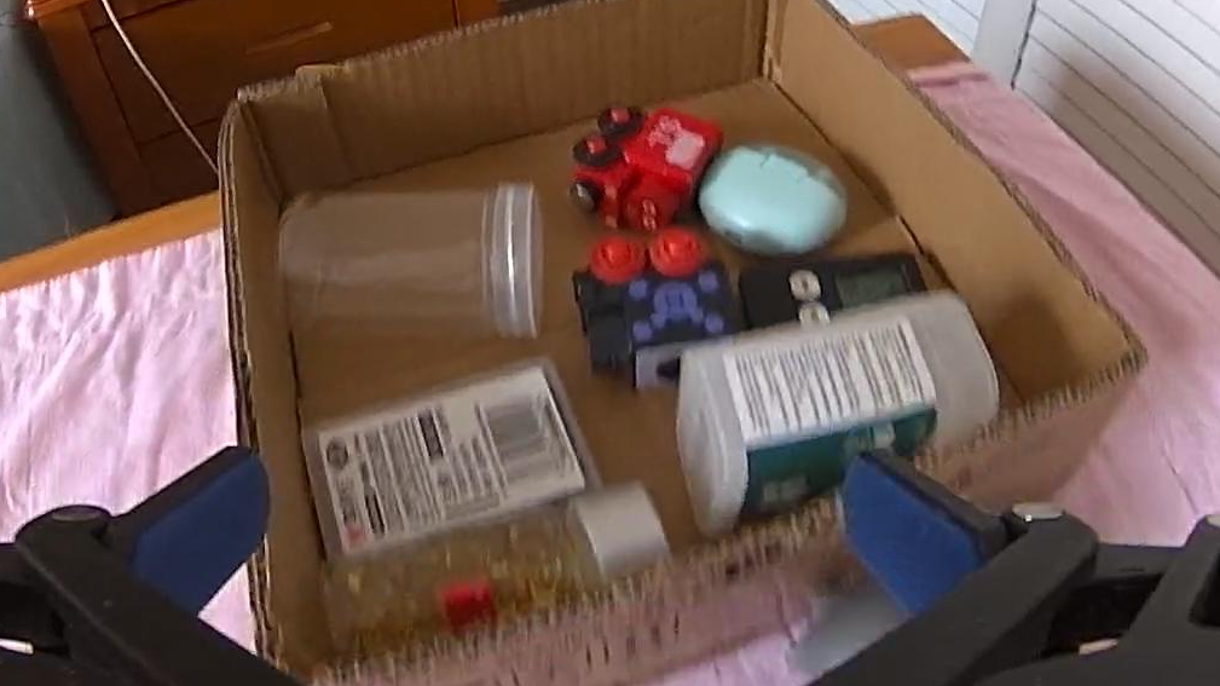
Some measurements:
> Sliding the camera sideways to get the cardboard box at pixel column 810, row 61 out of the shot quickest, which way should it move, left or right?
left
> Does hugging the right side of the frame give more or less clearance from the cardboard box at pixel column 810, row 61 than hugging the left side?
less
